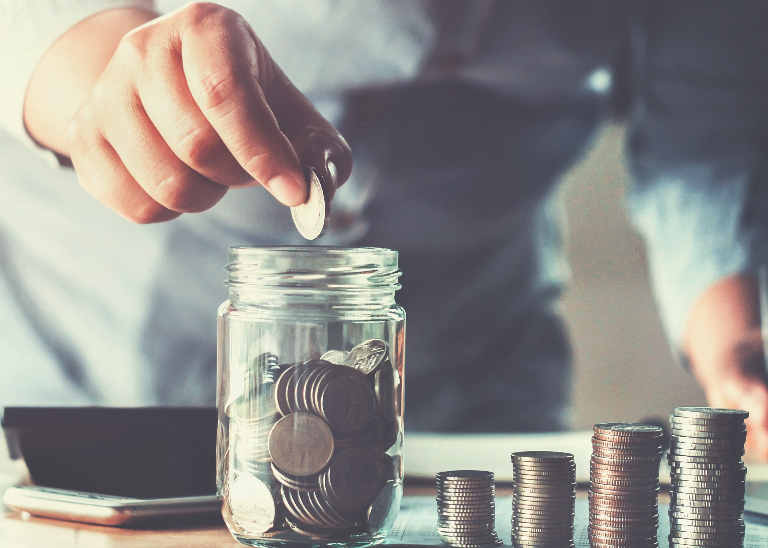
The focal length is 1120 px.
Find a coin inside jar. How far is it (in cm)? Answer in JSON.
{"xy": [301, 443], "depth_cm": 39.5}
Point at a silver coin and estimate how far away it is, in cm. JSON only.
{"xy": [710, 413], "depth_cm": 40.4}
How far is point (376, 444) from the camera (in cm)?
40.9
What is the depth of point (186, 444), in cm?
48.5
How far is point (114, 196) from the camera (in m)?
0.505
